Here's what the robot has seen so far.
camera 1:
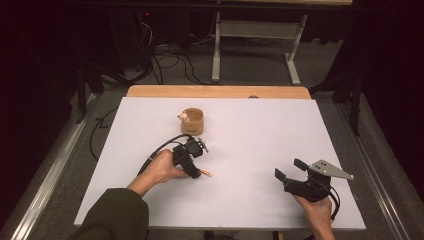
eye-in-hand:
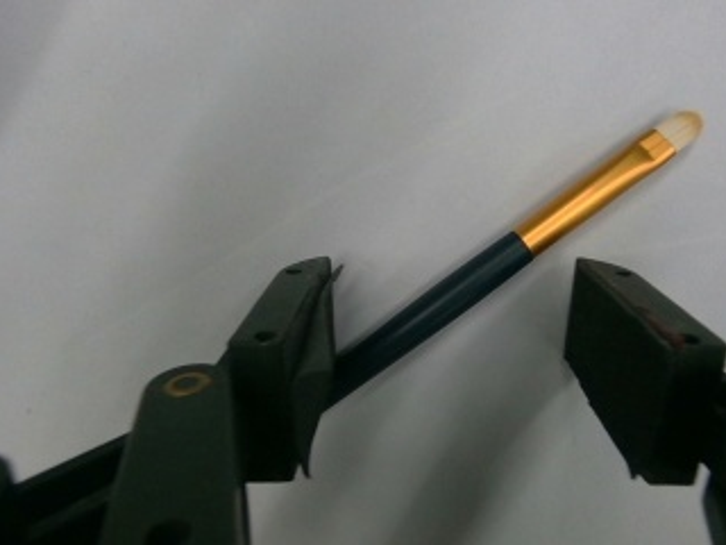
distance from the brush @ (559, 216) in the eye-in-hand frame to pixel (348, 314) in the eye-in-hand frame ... 4.8 centimetres
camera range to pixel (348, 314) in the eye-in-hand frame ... 10.5 centimetres
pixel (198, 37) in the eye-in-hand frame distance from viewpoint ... 10.4 centimetres
